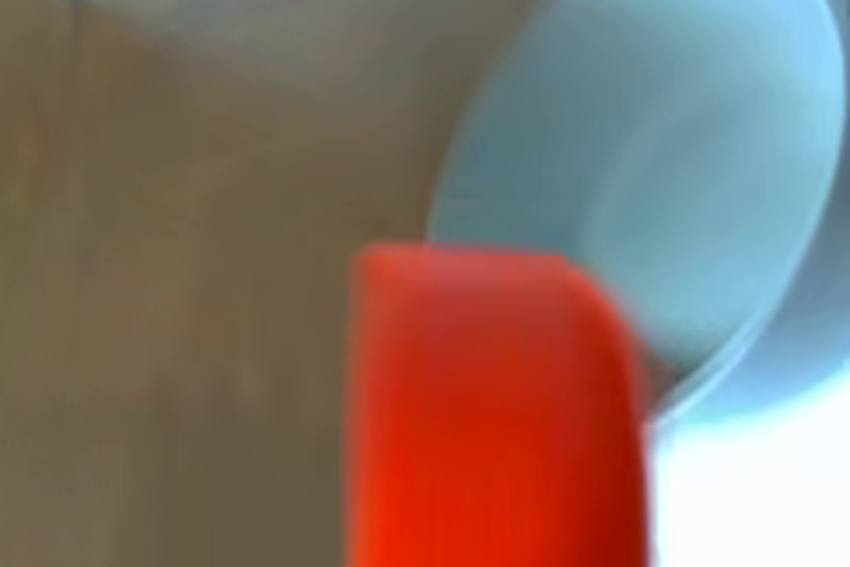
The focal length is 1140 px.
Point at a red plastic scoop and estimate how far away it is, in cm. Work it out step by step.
Position in the image: (498, 495)
Endpoints: (351, 523), (645, 523)
Apparent span = 645 - 351 = 294 px
Actual span: about 2.8 cm
Depth = focal length * actual span / apparent span = 1140 * 2.8 / 294 = 10.9 cm
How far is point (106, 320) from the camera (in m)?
0.726
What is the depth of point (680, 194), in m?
0.280
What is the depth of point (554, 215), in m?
0.303
